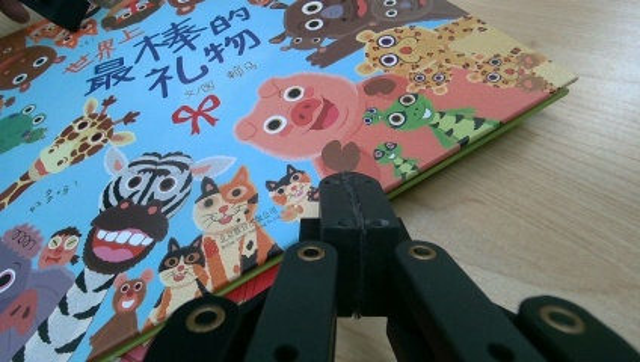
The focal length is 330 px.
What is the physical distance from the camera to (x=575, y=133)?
127 mm

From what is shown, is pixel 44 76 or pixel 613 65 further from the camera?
pixel 44 76

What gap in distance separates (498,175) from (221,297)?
11.1 cm

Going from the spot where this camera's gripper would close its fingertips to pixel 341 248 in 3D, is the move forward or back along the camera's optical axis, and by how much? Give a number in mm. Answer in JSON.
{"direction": "back", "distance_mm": 39}

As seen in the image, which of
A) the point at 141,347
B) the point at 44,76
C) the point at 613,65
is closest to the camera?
the point at 141,347

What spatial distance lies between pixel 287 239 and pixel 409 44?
4.23 inches

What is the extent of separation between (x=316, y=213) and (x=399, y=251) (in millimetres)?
36

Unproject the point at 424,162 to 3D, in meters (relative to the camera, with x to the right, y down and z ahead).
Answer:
(0.033, -0.006, 0.101)

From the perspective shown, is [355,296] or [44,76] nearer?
[355,296]

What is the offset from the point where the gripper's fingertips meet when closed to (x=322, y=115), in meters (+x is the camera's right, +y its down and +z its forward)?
(-0.008, -0.032, 0.016)

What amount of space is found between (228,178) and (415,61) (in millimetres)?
91

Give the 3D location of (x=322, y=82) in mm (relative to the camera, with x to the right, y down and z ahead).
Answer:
(1, -44, 145)

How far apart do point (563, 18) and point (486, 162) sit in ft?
0.319

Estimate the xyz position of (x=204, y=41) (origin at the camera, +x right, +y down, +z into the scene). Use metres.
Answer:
(-0.066, -0.080, 0.189)

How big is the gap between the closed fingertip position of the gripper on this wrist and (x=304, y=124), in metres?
0.035

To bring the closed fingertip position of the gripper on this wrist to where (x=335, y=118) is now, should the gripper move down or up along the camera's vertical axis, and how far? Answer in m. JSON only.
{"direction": "up", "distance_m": 0.030}

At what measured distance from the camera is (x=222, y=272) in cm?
9.5

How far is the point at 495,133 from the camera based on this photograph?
0.106m

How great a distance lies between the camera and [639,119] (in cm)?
12.5

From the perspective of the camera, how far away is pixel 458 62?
13.0 cm

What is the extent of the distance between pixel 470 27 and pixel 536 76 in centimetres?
4.5

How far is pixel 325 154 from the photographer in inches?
4.44

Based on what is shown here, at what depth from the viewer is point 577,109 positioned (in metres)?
0.132

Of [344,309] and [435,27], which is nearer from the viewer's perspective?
[344,309]

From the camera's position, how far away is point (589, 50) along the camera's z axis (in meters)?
0.147

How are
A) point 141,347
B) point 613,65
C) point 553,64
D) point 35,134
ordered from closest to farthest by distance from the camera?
1. point 141,347
2. point 553,64
3. point 613,65
4. point 35,134

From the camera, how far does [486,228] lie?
11.4 centimetres
